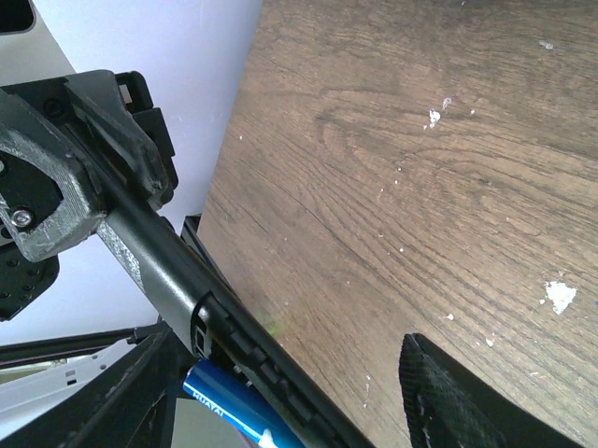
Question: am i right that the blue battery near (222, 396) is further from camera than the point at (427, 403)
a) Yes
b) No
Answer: a

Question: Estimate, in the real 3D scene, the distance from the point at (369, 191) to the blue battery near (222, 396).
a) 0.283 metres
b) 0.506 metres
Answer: a

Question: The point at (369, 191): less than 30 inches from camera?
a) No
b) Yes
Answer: b

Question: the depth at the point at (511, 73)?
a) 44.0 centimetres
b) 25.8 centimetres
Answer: b

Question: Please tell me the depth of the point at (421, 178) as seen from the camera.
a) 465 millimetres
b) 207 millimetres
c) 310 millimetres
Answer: c

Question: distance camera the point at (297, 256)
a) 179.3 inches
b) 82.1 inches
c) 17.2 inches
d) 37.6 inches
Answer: c

